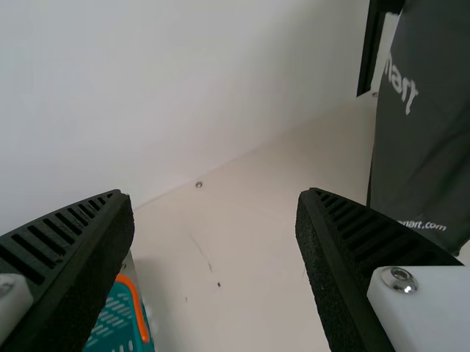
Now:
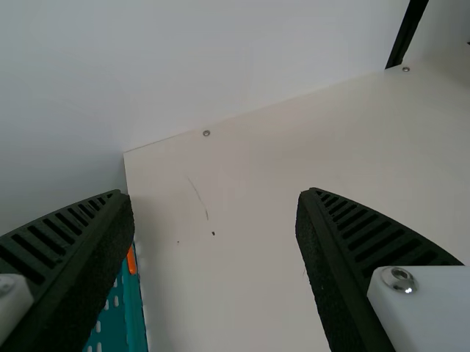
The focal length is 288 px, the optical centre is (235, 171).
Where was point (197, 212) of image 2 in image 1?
[200, 265]
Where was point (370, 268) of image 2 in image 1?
on the gripper
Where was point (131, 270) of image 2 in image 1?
[143, 338]
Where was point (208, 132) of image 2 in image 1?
[200, 183]
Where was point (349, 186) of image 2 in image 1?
hidden
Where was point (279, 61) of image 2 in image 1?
[255, 109]
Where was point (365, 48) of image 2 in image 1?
[333, 83]
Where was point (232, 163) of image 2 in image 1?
[227, 211]
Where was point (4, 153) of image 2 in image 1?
hidden
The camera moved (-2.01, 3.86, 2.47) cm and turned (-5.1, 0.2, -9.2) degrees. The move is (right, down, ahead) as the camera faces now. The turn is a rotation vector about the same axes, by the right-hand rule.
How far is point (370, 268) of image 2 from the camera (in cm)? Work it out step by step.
Match in image 1: it moves with the camera, so can't triangulate
Depth ≈ 7.7 cm
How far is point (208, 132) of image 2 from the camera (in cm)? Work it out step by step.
Match in image 1: (200, 183)
Lens distortion: small
Corrected for the turn = (200, 183) rotated by (5.1, -0.2, 9.2) degrees = (200, 152)
Shift in y = 152 - 132 = 20 px
Pixels from centre = 152 - 171 = -19 px
Depth = (focal length × move down - pixels from centre × move ahead) / shift = (288 × 3.86 - (-19) × 2.47) / 20 = (1111.68 - (-46.93)) / 20 = 1158.61 / 20 = 57.9 cm
